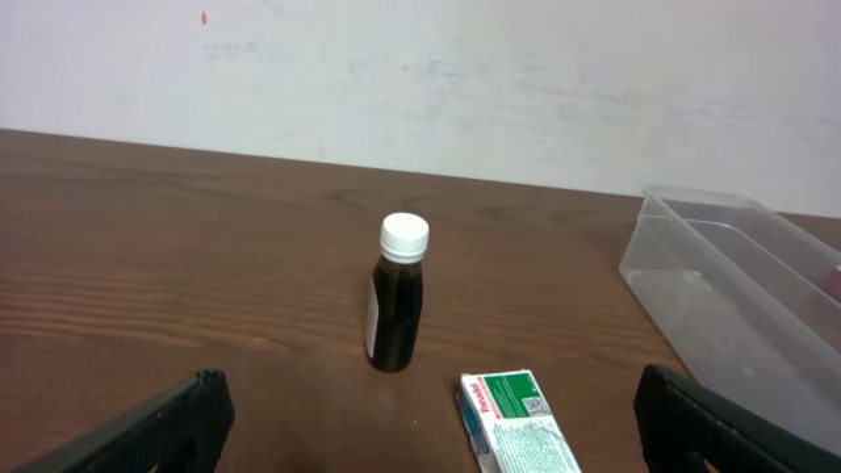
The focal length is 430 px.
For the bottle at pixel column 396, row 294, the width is 35 mm.
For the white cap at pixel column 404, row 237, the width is 29 mm.
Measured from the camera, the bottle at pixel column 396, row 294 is 276 mm away.
